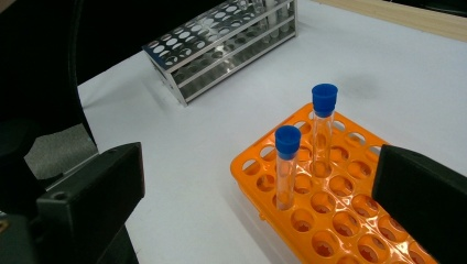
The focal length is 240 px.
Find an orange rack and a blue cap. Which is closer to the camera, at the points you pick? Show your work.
Orange rack: at (336, 228), depth ≈ 18.3 cm
Blue cap: at (323, 90), depth ≈ 15.8 cm
Comparison: 15.8 < 18.3
Closer: blue cap
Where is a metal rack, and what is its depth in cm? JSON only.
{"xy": [196, 55], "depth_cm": 34.1}
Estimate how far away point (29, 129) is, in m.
0.383
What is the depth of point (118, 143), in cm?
36.7
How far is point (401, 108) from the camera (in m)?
0.287
